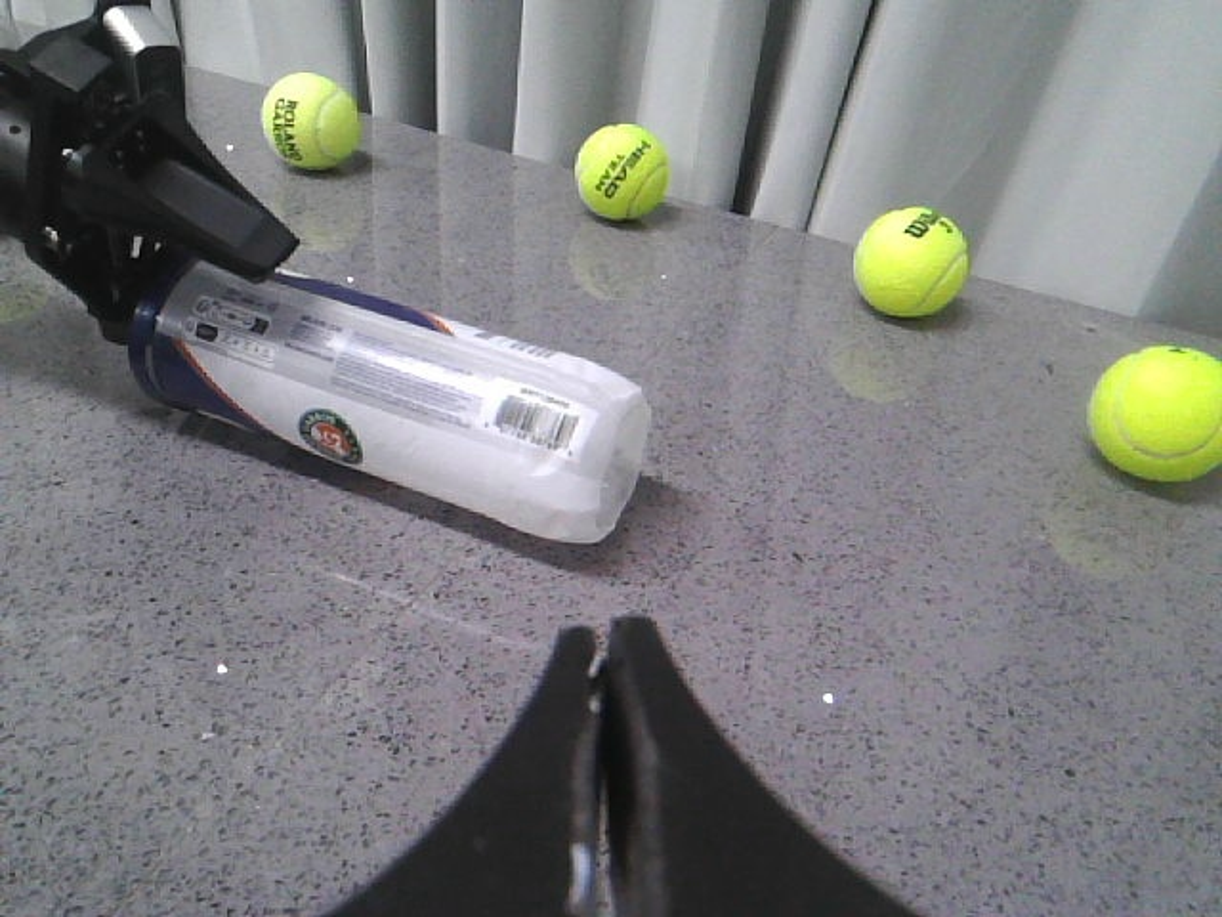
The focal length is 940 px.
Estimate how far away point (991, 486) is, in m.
0.46
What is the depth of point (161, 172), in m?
0.36
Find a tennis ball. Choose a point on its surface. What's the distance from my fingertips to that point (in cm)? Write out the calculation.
Where the fingertips would meet: at (628, 694), depth ~ 11.7 cm
Tennis ball: at (909, 258), depth ~ 56.6 cm
Ahead = object depth - fingertip depth = 56.6 - 11.7 = 44.9 cm
Right of the fingertips ~ 18.0 cm
Down from the fingertips ~ -13.8 cm
Straight-line distance = sqrt(ahead**2 + right**2 + down**2) = sqrt(44.9**2 + 18.0**2 + (-13.8)**2) = 50.3 cm
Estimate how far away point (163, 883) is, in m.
0.26
